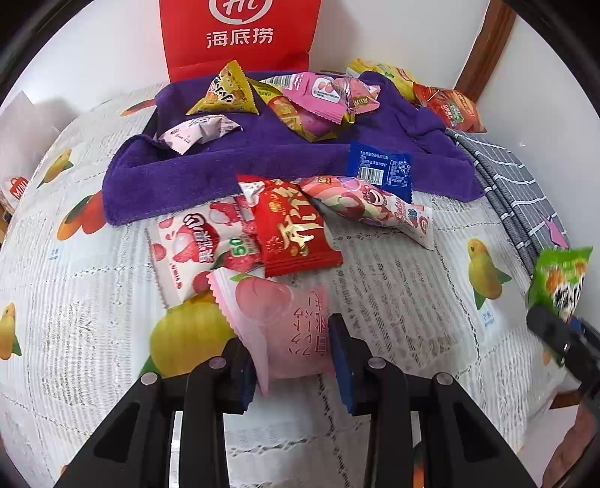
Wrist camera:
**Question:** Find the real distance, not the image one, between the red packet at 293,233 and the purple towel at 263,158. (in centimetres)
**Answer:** Roughly 6.0 cm

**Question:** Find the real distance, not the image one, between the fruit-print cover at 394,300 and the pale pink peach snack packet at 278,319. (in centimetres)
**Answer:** Roughly 8.3 cm

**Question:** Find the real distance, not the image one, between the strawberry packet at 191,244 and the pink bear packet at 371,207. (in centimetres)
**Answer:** Roughly 11.8 cm

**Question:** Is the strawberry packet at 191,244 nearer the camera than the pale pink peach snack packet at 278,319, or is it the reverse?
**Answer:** The pale pink peach snack packet

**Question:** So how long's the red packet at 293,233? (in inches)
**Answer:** Roughly 2.3 in

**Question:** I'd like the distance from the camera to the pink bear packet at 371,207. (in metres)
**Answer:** Roughly 0.148 m

